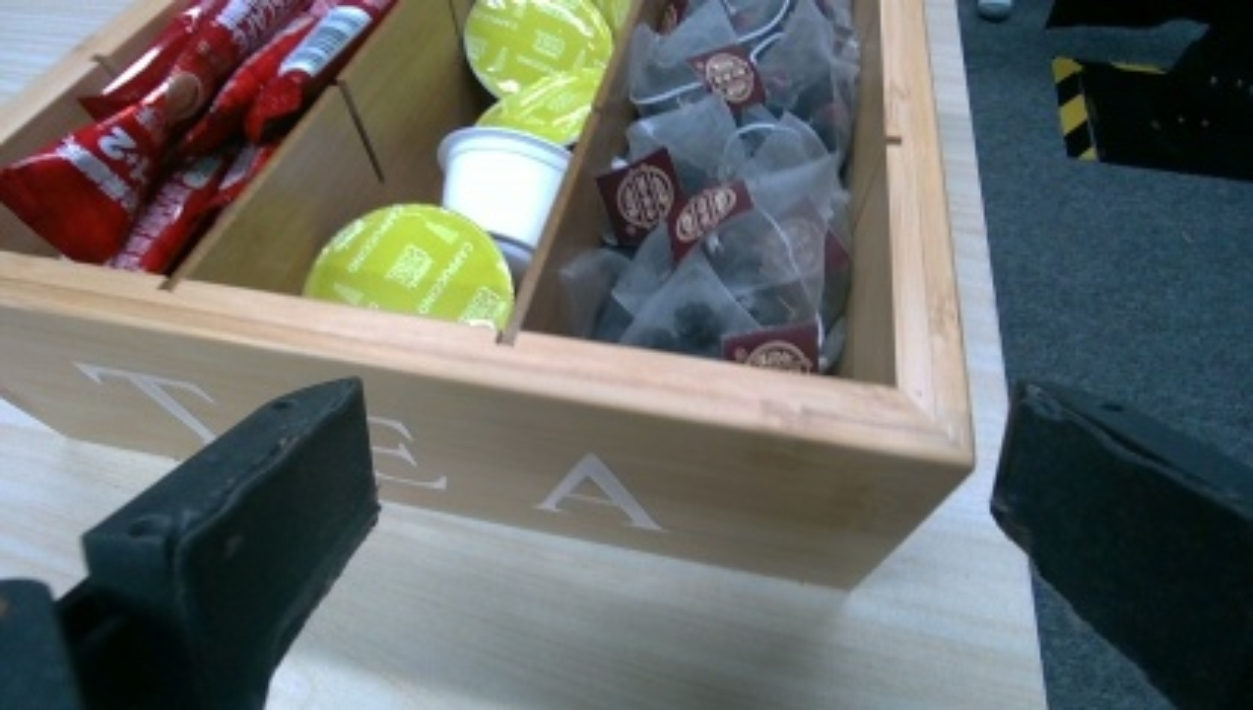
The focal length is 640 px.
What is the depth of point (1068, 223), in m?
1.16
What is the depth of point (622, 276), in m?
0.15
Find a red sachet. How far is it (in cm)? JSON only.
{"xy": [75, 187], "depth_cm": 15.0}
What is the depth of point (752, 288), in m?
0.13
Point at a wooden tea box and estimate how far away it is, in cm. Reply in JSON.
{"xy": [763, 471], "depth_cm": 11.6}
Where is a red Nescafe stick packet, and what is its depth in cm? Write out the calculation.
Position in the image: (314, 60)
Edge pixels: (296, 47), (331, 79)
Span in the image = sqrt((331 - 296)^2 + (79 - 47)^2) = 47 px
True span ≈ 1.2 cm
Depth = focal length * true span / span in the image = 640 * 1.2 / 47 = 16.3 cm
